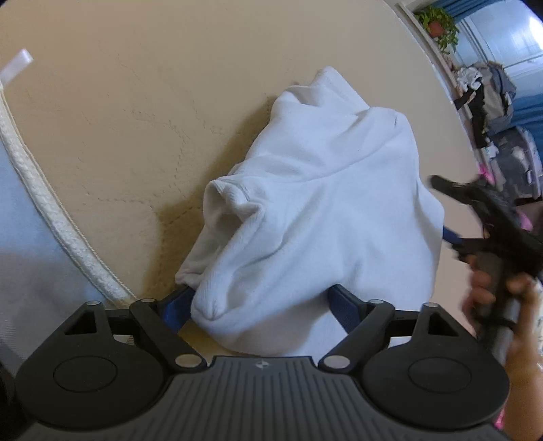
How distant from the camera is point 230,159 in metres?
0.20

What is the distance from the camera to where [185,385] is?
5.0 cm

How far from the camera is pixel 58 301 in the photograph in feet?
0.39

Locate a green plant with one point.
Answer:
[438, 24]

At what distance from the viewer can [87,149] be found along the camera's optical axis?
0.456ft

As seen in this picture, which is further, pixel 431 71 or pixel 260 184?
pixel 431 71

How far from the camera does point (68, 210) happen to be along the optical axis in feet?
0.42

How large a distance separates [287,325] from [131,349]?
0.10 metres

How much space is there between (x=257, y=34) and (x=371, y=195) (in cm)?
23.8

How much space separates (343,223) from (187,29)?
0.799 ft

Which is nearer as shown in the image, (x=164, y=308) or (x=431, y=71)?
(x=164, y=308)

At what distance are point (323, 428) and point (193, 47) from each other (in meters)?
0.28

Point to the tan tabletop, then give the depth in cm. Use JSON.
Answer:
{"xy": [136, 118], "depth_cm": 16.1}

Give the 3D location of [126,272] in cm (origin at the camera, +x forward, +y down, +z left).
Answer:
(14.7, 3.0, 9.1)

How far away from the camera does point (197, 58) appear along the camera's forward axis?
195mm

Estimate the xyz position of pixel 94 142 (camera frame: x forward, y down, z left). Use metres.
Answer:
(0.142, -0.060, 0.120)

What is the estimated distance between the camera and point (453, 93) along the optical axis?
1.28 metres

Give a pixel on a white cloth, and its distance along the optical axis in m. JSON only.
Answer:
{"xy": [306, 204], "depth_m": 0.146}

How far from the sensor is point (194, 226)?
17.7 cm

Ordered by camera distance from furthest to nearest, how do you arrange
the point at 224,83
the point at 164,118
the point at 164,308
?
the point at 224,83
the point at 164,118
the point at 164,308
